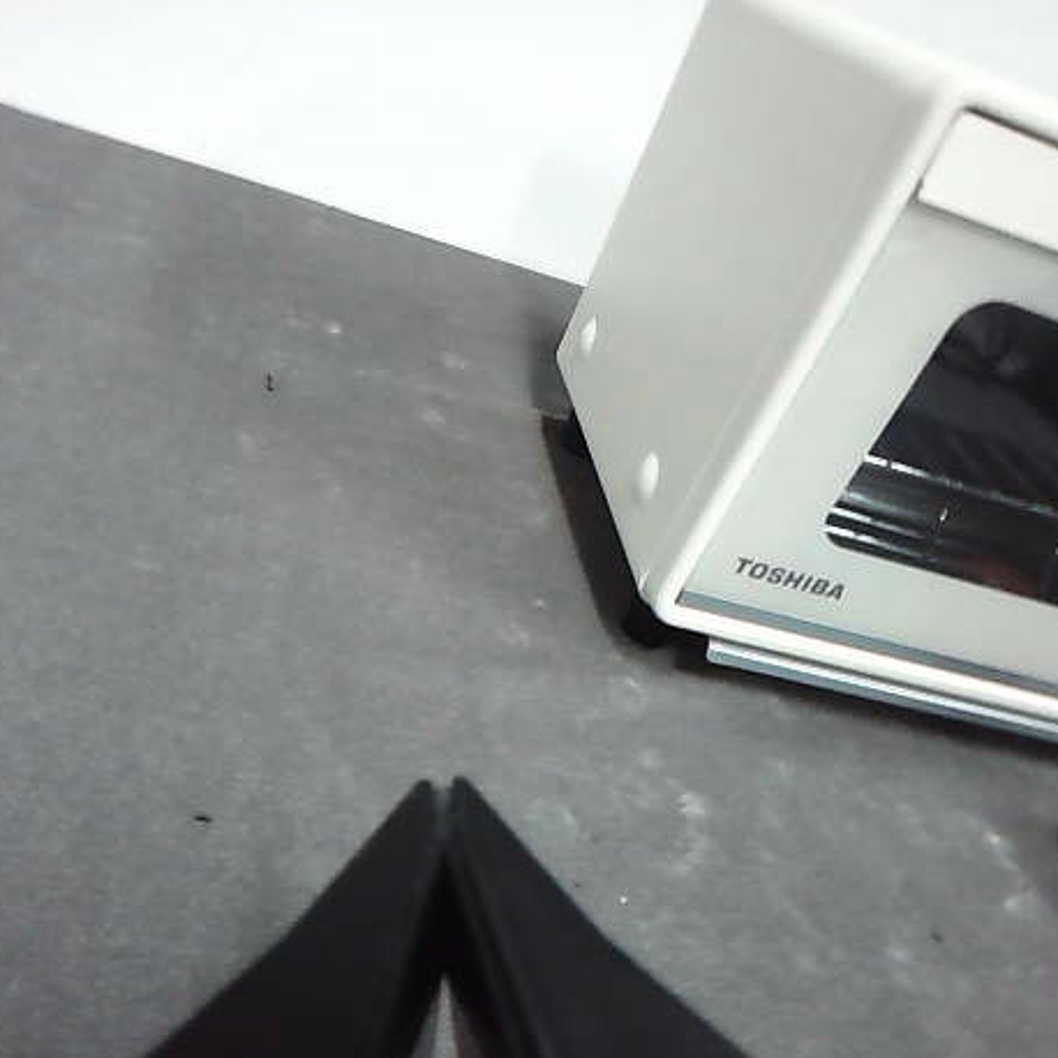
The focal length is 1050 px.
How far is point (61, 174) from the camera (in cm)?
58.3
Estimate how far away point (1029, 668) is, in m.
0.39
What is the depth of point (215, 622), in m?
0.32
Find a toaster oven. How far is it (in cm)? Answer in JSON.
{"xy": [860, 356], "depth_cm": 30.7}
